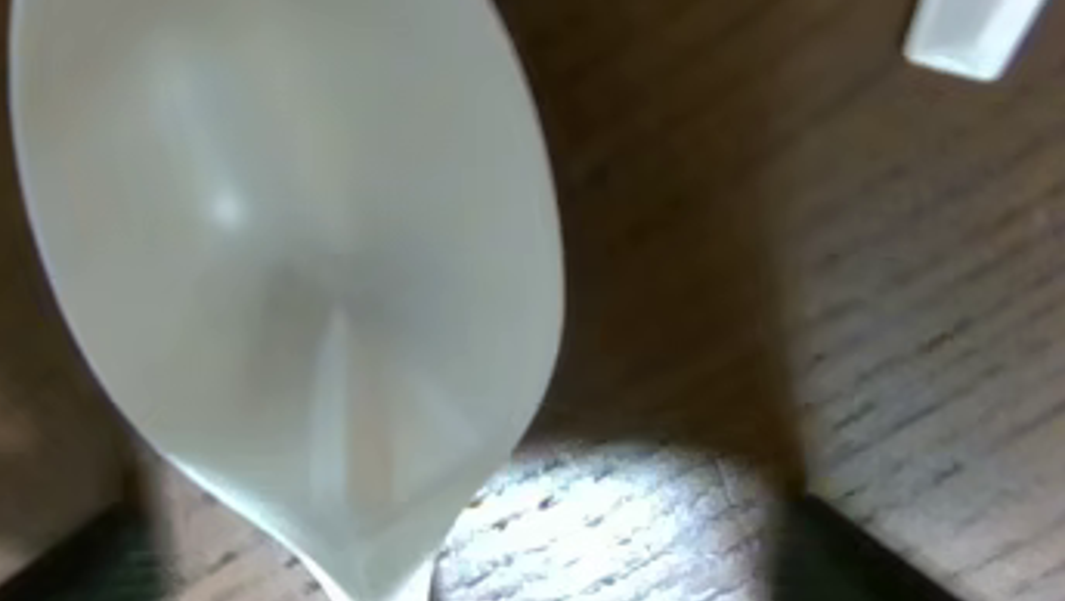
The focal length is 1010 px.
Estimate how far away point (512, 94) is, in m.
0.076
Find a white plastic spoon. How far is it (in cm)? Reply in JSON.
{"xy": [289, 187], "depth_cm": 8.0}
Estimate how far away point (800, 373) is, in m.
0.087
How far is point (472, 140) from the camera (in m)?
0.078
